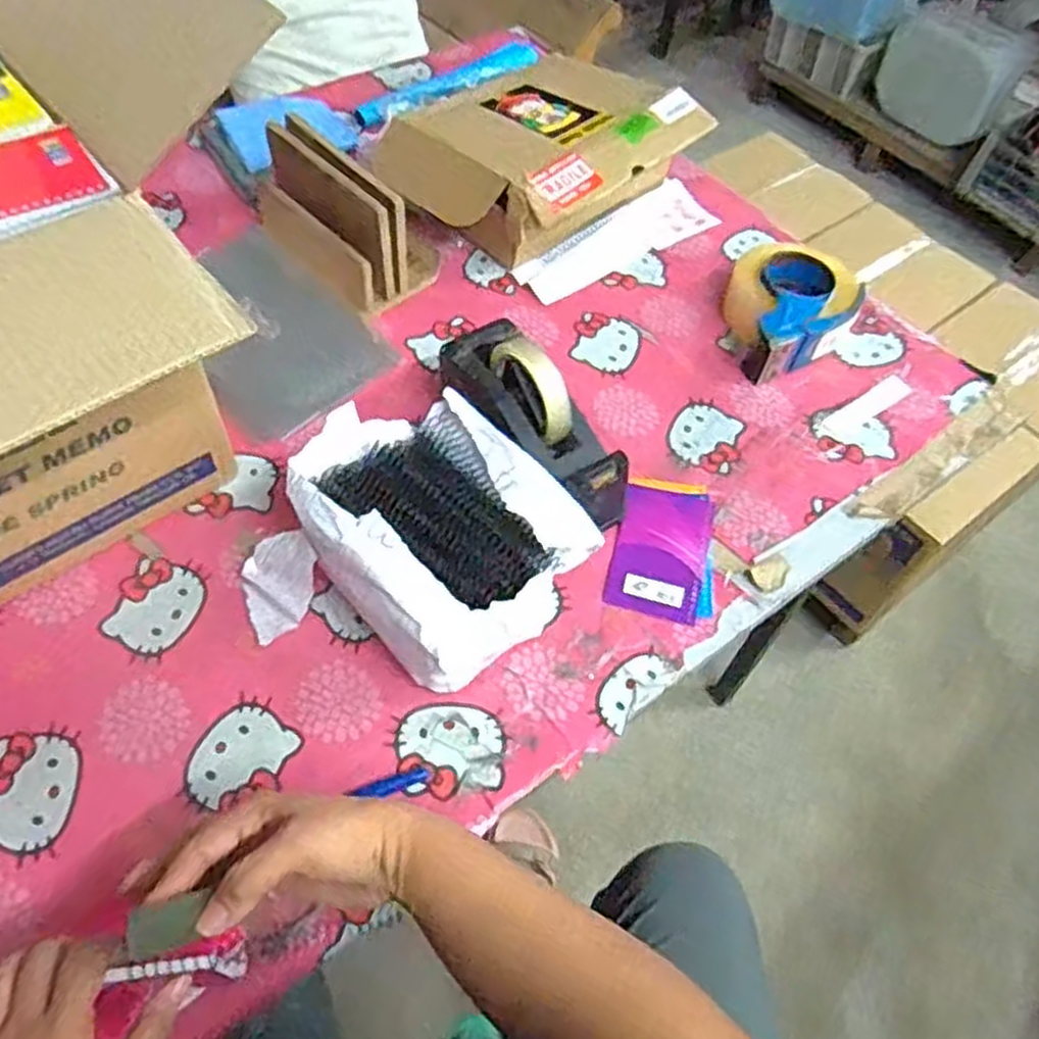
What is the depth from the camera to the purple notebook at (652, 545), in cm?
73.0
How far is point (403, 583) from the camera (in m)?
0.596
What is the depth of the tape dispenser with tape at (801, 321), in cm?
87.0
